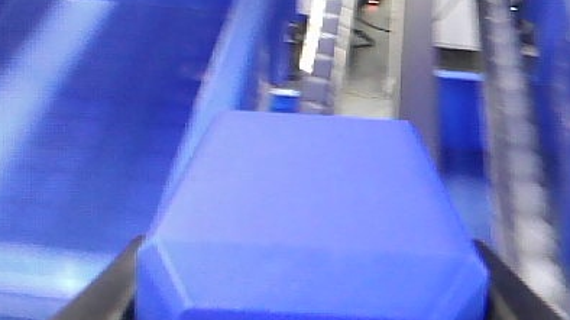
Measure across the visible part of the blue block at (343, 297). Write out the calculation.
True size ~ 4.4 cm
Edge pixels: (138, 297), (485, 297)
Size in pixels = 485 - 138 = 347 px
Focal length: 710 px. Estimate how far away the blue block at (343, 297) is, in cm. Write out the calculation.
Depth = focal length * true size / size in pixels = 710 * 4.4 / 347 = 9.0 cm
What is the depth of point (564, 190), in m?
0.495
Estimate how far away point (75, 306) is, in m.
0.094
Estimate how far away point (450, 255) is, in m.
0.093
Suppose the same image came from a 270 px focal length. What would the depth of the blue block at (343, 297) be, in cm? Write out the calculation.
Depth = focal length * true size / size in pixels = 270 * 4.4 / 347 = 3.4 cm
